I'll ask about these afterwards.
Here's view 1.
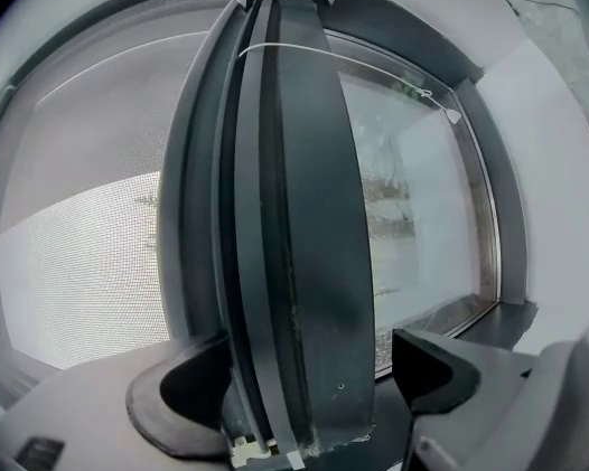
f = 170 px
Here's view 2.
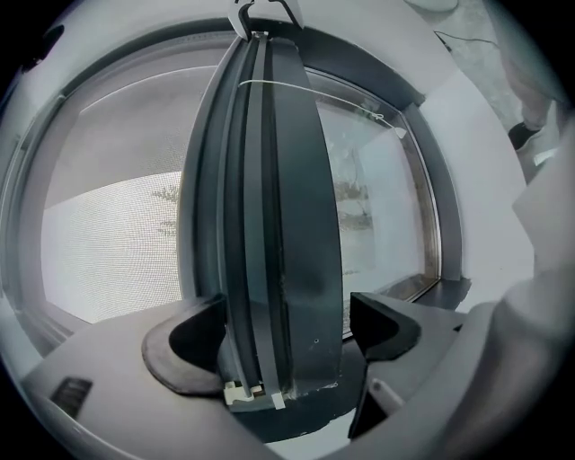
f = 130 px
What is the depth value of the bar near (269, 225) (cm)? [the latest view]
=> 8.8 cm
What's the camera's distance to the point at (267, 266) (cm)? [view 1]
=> 9.2 cm
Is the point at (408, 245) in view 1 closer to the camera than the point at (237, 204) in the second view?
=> No
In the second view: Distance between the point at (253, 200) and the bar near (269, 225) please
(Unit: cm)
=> 2.0 cm
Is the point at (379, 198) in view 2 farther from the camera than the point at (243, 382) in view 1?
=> Yes
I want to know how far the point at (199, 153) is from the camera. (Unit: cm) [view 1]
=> 10.9 cm
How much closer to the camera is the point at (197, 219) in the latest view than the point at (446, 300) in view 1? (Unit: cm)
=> 20.4 cm
